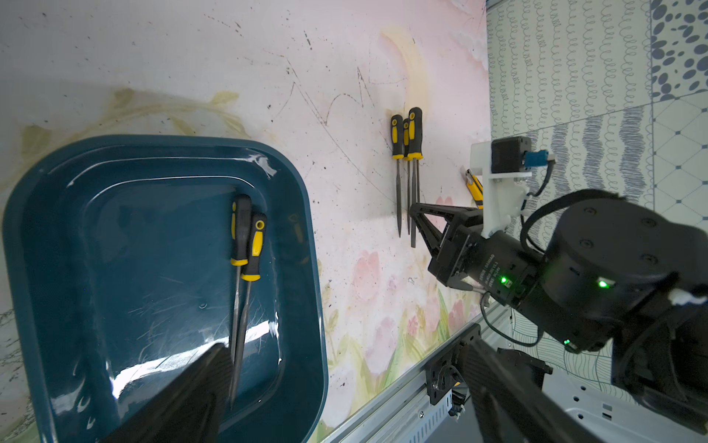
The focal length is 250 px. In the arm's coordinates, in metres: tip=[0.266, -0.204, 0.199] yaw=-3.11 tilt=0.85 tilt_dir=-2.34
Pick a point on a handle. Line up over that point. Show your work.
Handle: at (252, 274)
Where the gripper would land: (228, 286)
Offset right in the image ≈ 0.017 m
Offset up in the image ≈ 0.010 m
Image right, in the arm's axes = (cos(yaw), sin(yaw)) = (cos(-3.11), sin(-3.11)) = (-1.000, -0.032)
Image up, in the arm's axes = (-sin(yaw), cos(yaw)) = (0.032, -1.000)
Move = offset right * image right + offset up * image up = 0.017 * (-1.000, -0.032) + 0.010 * (0.032, -1.000) = (-0.017, -0.011) m
Goal = tip + move = (0.266, -0.204) + (-0.017, -0.011) = (0.249, -0.215) m
Length of the move = sqrt((-0.017)^2 + (-0.011)^2) = 0.02025 m
Lined up before moving (within 0.02 m)? 0.02025 >= 0.02, so no
